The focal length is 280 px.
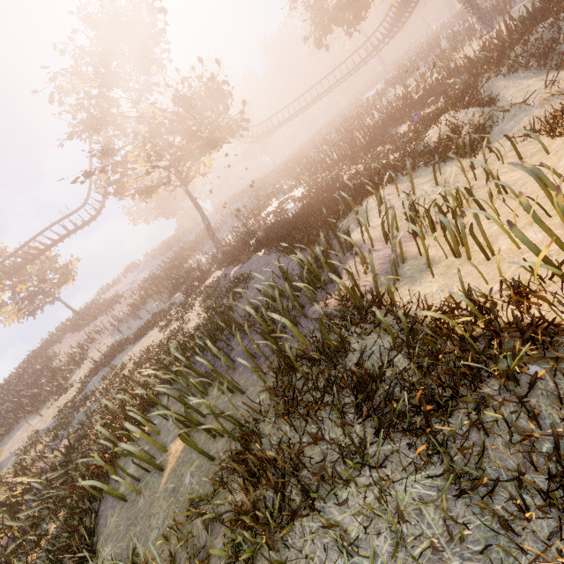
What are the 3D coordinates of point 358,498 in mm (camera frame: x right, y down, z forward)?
(762, 2164, 2820)

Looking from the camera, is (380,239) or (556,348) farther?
(380,239)

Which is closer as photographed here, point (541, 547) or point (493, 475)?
point (541, 547)

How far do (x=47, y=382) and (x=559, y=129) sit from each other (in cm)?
3225

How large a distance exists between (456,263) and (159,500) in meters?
6.65

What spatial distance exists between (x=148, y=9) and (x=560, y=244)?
2345 cm

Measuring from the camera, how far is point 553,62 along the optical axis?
9.70m

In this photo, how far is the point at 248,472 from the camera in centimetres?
369

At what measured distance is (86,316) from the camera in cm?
3353

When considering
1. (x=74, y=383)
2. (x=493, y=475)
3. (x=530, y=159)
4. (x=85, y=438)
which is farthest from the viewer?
(x=74, y=383)

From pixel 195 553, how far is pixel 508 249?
6230 millimetres

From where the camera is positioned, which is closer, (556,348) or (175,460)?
(556,348)

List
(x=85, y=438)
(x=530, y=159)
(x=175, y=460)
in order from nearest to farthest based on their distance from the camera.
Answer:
(x=175, y=460), (x=530, y=159), (x=85, y=438)

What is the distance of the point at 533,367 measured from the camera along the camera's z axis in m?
2.89

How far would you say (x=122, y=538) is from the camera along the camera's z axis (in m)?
4.67

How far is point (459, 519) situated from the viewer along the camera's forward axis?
8.08 ft

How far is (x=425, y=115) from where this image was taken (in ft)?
46.3

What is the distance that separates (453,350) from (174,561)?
422 cm

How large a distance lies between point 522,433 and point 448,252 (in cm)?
405

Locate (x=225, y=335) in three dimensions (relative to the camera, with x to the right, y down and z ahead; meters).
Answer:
(-1.66, 1.56, 8.25)

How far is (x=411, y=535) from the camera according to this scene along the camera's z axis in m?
2.48

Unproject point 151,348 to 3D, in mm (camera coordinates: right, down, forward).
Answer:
(-6812, 3463, 14680)

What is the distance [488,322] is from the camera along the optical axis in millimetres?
3484
